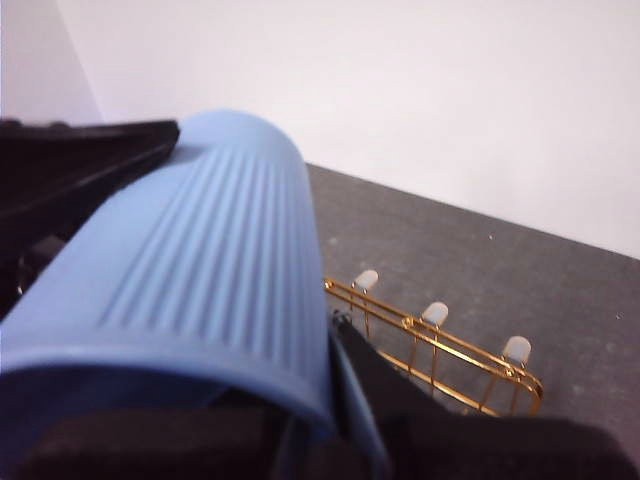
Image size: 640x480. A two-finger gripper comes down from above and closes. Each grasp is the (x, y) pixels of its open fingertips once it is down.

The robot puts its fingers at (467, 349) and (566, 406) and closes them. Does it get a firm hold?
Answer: Yes

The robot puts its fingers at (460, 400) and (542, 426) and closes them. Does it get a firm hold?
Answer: No

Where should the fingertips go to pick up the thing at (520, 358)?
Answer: [[468, 363], [540, 372]]

